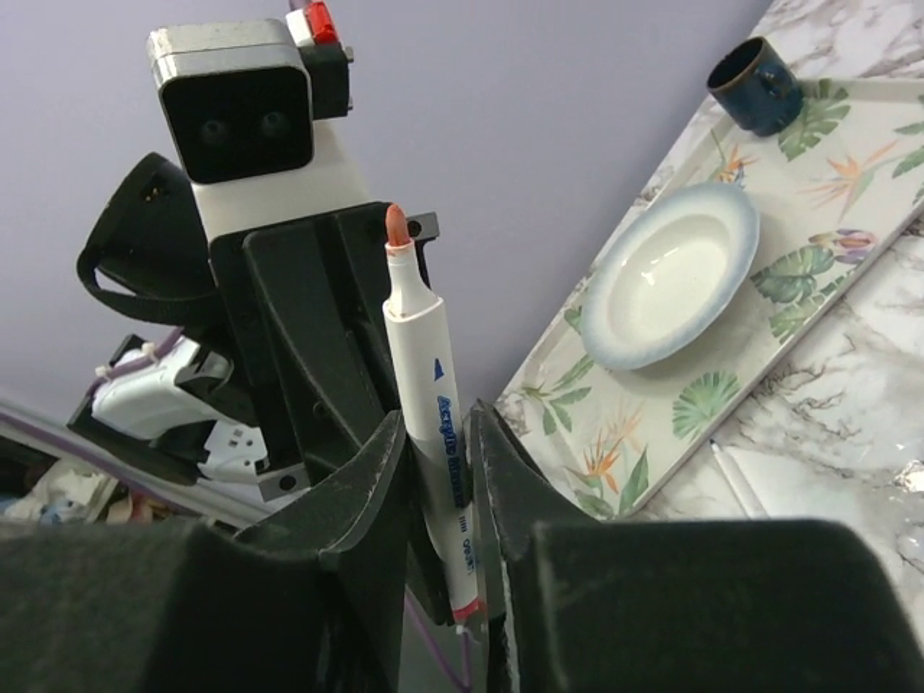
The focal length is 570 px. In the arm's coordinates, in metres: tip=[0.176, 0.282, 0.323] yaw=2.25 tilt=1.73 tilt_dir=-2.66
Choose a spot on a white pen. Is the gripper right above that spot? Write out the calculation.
White pen: pixel (415, 311)
Spot straight below the gripper: right of the image
Offset right in the image ≈ 0.032 m, ignoring height (the point only appears left of the landing spot because of the viewpoint)
Offset up in the image ≈ -0.017 m
Image right, in the arm's axes = (cos(yaw), sin(yaw)) = (cos(2.25), sin(2.25)) = (-0.628, 0.778)
Image up, in the arm's axes = (-sin(yaw), cos(yaw)) = (-0.778, -0.628)
Move = offset right × image right + offset up × image up = 0.032 × (-0.628, 0.778) + (-0.017) × (-0.778, -0.628) = (-0.007, 0.036) m
New position = tip + move = (0.176, 0.282) + (-0.007, 0.036) = (0.169, 0.318) m
Length of the move = √((-0.007)² + 0.036²) = 0.037 m
Lined up (within 0.02 m)? 0.037 ≥ 0.02, so no
